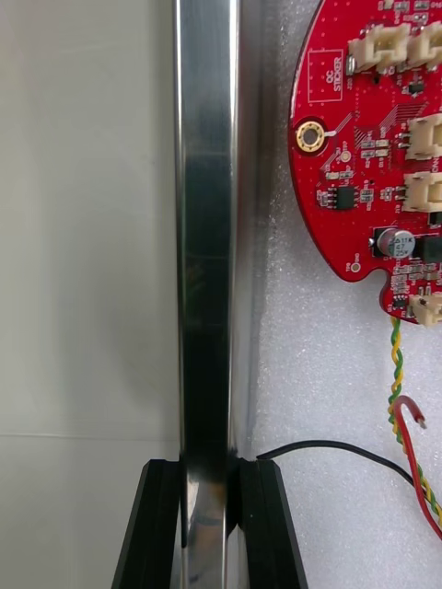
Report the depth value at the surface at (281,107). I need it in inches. about 3.4 in
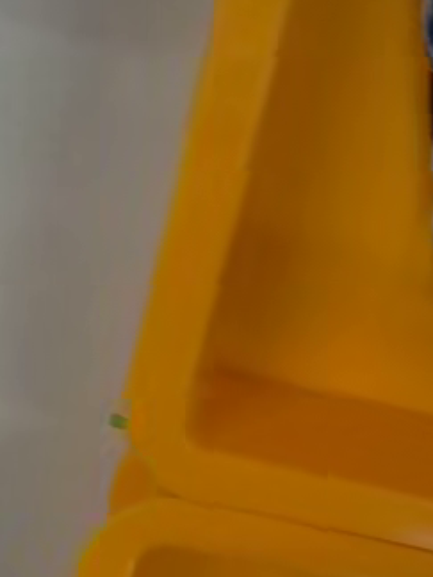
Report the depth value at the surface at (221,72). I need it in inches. about 6.5 in
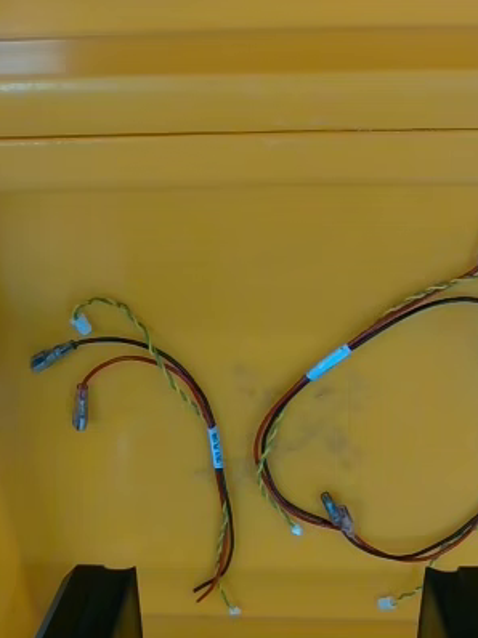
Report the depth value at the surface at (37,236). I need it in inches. about 10.0 in
